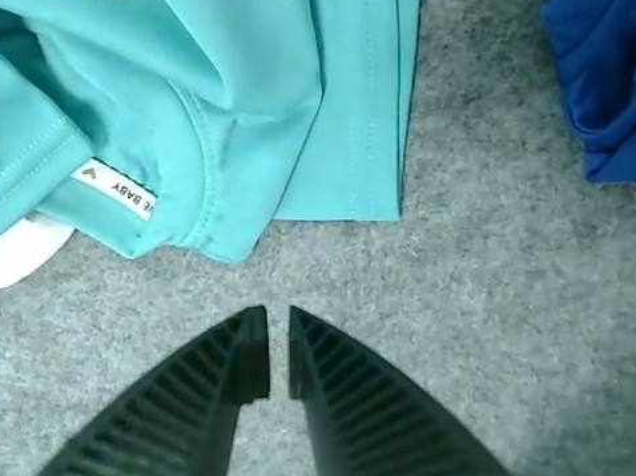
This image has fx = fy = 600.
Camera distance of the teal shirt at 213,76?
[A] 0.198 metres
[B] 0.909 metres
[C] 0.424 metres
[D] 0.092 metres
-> A
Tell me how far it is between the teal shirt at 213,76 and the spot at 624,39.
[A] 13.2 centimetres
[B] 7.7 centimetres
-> A
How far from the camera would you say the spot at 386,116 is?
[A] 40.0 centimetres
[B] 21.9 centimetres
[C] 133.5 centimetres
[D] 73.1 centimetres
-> B
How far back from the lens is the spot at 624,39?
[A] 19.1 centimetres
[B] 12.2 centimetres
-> A
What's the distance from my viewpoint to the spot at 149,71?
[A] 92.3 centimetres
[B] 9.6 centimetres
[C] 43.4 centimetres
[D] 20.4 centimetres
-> D
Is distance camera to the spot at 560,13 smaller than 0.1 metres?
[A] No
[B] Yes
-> A
